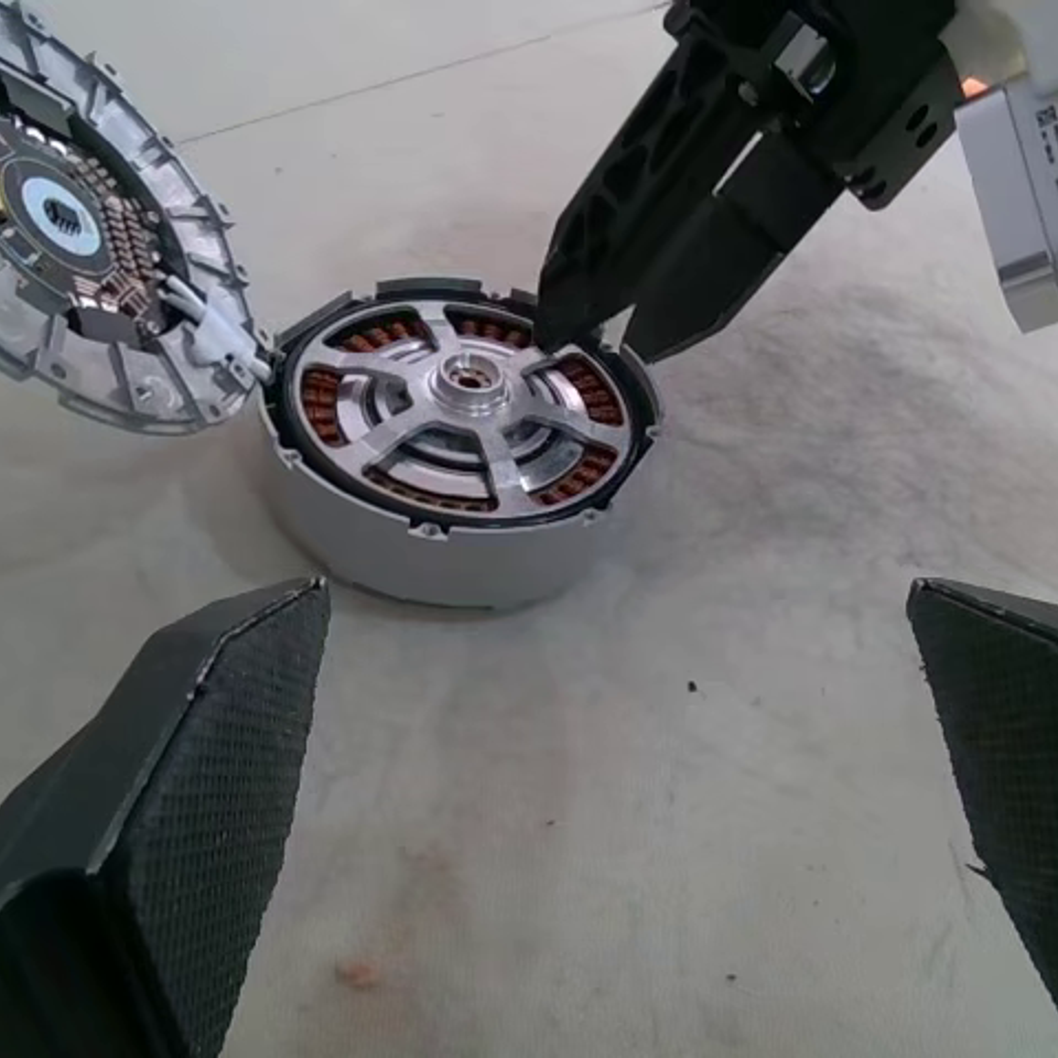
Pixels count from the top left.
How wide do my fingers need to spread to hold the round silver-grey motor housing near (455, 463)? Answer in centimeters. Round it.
Just about 9 centimetres.

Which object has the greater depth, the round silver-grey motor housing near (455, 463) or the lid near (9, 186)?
the round silver-grey motor housing

